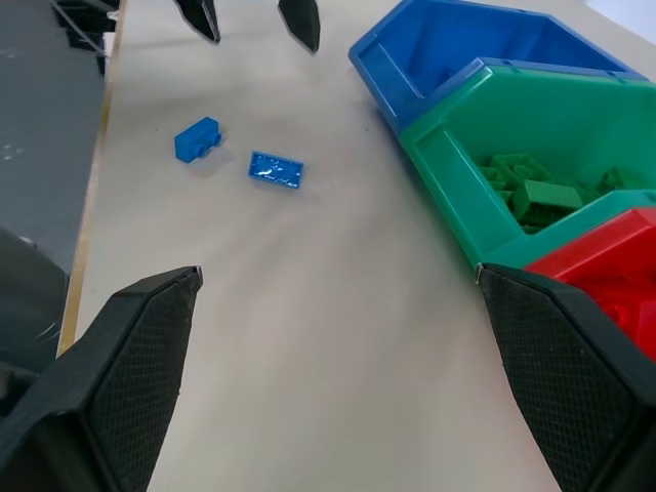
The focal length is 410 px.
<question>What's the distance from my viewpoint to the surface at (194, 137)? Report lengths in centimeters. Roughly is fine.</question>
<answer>about 24 cm</answer>
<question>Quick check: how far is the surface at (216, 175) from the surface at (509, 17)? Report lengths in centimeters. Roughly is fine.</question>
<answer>about 28 cm</answer>
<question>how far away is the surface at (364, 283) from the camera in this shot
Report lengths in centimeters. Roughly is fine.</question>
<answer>about 21 cm</answer>
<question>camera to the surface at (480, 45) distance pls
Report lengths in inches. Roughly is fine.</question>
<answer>about 14 in</answer>
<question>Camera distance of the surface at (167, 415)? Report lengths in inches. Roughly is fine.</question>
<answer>about 3 in</answer>
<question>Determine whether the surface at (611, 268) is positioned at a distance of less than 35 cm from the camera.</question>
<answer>yes</answer>
